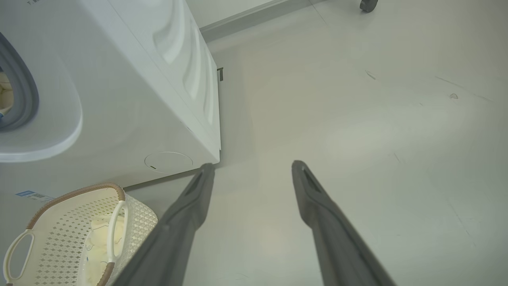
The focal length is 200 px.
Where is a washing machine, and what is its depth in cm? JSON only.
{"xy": [131, 99], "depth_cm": 30.3}
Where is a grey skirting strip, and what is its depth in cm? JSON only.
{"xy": [238, 22], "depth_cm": 87.0}
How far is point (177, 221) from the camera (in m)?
0.07
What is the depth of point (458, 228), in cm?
33.1
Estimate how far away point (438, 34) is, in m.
0.57
